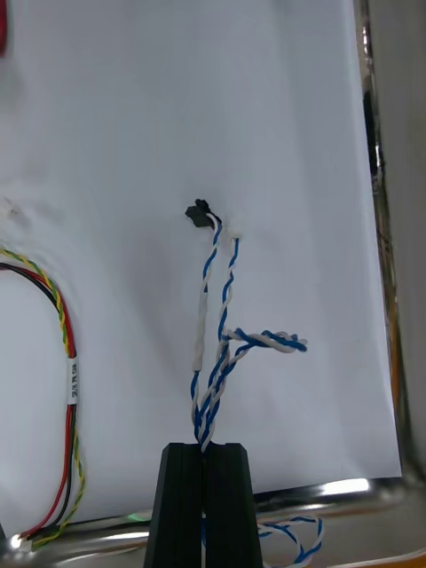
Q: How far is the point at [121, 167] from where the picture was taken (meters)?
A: 0.132 meters
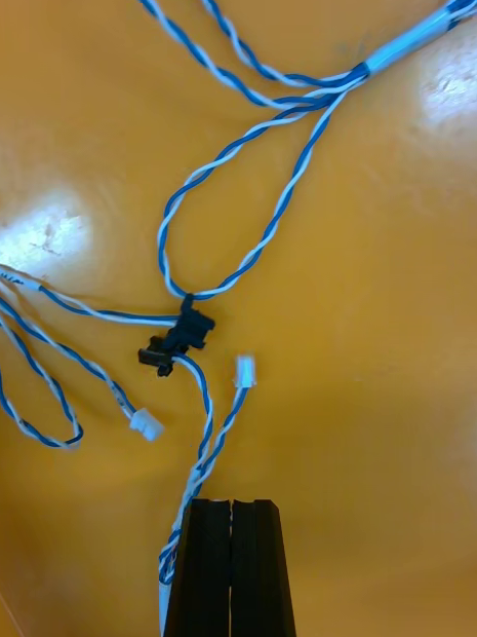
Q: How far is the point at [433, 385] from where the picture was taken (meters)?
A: 0.116 meters
